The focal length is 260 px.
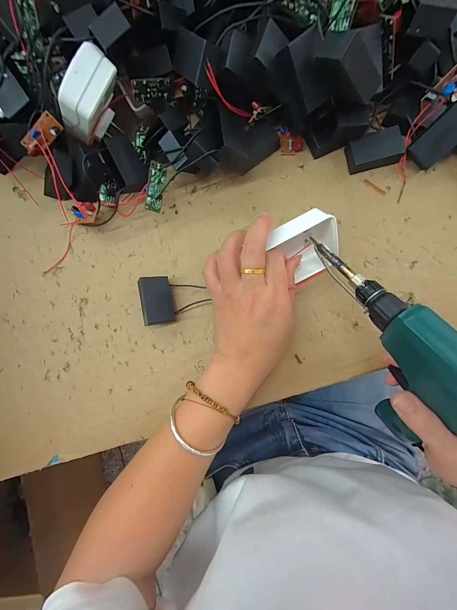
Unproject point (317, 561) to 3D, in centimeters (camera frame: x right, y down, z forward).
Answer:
(5.3, 15.4, 14.7)

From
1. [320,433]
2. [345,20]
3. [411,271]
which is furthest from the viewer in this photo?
[320,433]

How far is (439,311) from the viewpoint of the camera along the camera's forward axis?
10.11 inches

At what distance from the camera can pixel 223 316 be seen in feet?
0.751

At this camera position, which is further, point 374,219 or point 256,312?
point 374,219

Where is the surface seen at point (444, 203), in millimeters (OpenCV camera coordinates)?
(220, -102, 268)

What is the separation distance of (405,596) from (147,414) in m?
0.233

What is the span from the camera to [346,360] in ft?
0.854

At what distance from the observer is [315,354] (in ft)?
0.864

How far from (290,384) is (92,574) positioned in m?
0.221

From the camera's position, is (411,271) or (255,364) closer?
(255,364)

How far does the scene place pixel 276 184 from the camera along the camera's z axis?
0.937ft

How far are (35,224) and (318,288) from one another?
0.327 meters

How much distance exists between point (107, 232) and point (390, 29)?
31.1 centimetres

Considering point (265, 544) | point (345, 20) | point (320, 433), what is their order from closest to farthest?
point (265, 544) → point (345, 20) → point (320, 433)

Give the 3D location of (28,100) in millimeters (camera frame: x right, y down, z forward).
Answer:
(-176, -180, 240)

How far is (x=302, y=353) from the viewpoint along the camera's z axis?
0.264 meters

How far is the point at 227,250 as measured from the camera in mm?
214

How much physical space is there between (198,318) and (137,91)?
8.67 inches

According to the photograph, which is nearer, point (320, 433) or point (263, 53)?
point (263, 53)

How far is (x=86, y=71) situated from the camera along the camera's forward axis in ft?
0.735

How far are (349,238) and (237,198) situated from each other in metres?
0.125

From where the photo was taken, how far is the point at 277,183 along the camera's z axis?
0.937 feet
